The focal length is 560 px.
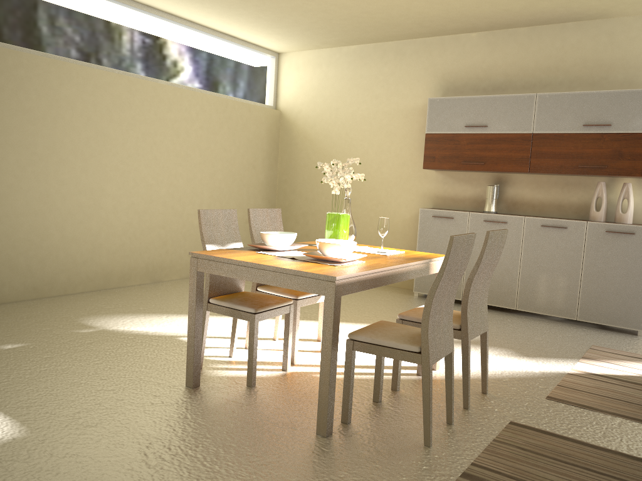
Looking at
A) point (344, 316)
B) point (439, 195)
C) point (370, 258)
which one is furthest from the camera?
point (439, 195)

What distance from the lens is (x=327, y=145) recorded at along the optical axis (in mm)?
7354

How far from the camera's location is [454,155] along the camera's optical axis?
6022 mm

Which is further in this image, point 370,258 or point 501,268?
point 501,268

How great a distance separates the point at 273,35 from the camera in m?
6.80

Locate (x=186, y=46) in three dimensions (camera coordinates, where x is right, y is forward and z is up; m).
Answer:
(-1.55, 6.42, 2.24)

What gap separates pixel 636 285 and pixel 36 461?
4.97 m

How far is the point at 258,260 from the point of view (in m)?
2.97

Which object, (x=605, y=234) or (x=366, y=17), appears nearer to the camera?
(x=605, y=234)

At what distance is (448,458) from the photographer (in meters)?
2.55

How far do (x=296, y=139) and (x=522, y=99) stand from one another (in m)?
3.12

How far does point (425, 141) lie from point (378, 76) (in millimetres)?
1229

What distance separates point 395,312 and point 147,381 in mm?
2821

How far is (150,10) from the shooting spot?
5.96 metres

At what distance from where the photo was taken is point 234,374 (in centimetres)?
349

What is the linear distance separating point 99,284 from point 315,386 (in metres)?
3.24

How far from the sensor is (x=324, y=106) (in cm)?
735

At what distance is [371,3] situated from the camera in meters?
5.41

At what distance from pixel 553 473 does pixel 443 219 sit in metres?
3.90

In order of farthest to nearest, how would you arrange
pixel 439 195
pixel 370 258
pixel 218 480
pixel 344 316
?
pixel 439 195 → pixel 344 316 → pixel 370 258 → pixel 218 480

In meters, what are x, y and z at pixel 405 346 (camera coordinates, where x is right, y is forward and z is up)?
(0.41, 2.68, -0.51)

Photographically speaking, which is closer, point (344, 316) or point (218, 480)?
point (218, 480)

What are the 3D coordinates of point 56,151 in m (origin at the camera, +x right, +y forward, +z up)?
(-2.46, 5.16, 0.83)
